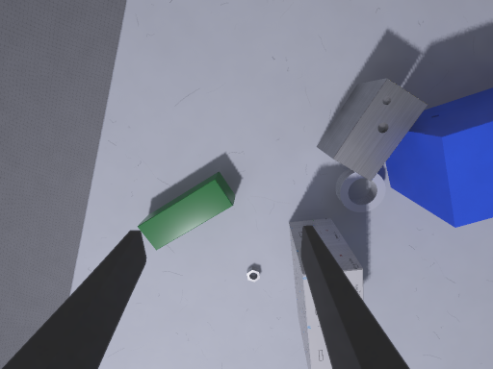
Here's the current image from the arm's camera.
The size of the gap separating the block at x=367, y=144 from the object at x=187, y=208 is 0.111m.
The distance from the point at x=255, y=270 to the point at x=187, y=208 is 0.126m.
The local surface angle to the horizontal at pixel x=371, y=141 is 0 deg.
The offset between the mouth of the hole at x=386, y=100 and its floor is 0.004m.
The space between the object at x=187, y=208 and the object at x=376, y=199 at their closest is 0.120m.
